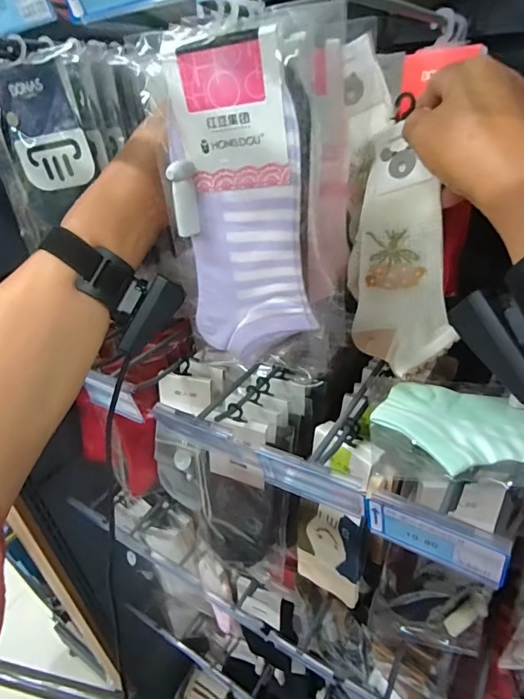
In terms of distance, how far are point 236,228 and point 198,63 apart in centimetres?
9.8

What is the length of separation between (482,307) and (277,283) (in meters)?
0.136

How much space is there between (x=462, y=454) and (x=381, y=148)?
9.75 inches

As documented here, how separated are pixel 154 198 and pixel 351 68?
7.66 inches

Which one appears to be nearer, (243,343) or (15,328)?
(15,328)

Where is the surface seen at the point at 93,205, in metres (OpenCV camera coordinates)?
(-0.120, -0.103, 0.317)

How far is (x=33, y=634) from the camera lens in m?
1.399

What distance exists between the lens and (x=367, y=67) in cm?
36.0

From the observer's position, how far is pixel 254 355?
1.220 ft

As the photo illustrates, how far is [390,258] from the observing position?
36.6 centimetres

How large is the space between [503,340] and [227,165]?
0.199 metres

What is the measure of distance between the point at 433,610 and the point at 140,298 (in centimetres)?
41.3

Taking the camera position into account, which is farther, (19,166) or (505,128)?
(19,166)

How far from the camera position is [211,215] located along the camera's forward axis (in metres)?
0.309

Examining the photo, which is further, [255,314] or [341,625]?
[341,625]

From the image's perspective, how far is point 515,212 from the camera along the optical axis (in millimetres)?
222

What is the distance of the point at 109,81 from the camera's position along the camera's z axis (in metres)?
0.393

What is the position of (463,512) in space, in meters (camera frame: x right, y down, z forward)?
(0.169, 0.137, 0.372)

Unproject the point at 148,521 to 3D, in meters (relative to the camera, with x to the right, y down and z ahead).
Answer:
(-0.175, 0.264, 0.683)

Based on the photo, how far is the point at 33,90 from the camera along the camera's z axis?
1.193 ft

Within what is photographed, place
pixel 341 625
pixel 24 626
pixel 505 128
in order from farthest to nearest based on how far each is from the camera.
pixel 24 626 > pixel 341 625 > pixel 505 128

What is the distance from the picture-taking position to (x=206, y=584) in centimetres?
70.2

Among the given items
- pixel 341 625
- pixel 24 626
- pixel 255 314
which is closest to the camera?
pixel 255 314
